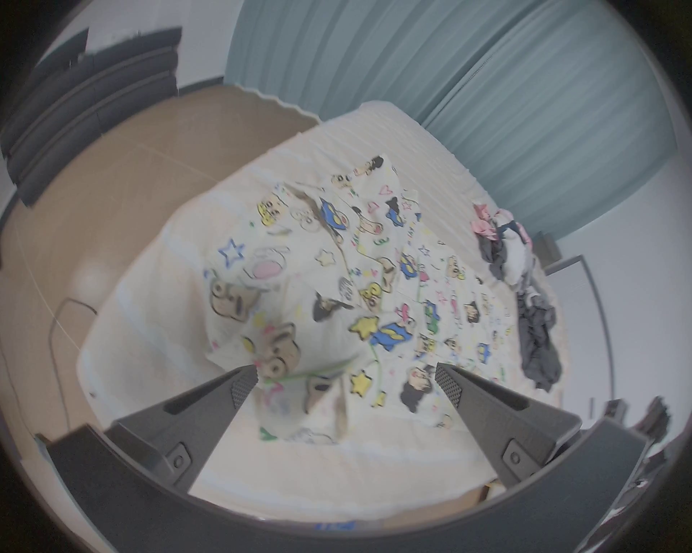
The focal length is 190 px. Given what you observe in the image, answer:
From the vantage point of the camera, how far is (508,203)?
3.962 feet

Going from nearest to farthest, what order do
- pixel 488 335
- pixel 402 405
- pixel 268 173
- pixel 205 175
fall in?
1. pixel 402 405
2. pixel 268 173
3. pixel 488 335
4. pixel 205 175

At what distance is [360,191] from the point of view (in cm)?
29.2

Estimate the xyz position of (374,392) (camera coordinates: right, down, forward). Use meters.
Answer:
(0.030, 0.118, 0.171)

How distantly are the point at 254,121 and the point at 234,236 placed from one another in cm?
129.8

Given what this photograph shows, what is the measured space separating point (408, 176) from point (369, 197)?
23.5 cm

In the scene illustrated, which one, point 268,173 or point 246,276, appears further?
point 268,173

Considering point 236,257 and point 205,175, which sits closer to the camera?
point 236,257

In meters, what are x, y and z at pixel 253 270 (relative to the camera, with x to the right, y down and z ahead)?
(-0.088, -0.006, 0.169)

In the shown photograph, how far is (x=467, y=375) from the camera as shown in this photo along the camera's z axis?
68 millimetres

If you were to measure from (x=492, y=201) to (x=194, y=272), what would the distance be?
145.7 centimetres

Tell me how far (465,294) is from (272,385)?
13.94 inches

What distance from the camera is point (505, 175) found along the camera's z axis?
3.418ft

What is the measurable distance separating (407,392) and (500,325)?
14.72 inches

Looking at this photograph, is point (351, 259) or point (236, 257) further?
point (351, 259)

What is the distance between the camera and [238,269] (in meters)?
0.161

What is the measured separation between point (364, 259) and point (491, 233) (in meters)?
0.541

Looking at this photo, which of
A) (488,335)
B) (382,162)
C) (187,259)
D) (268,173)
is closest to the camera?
(187,259)

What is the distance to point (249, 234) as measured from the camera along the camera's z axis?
0.585ft

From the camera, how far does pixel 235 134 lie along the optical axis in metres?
0.796

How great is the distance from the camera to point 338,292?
0.197 metres

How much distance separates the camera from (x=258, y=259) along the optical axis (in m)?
0.175

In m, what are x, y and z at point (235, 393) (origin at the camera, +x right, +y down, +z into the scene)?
(-0.050, 0.053, 0.069)
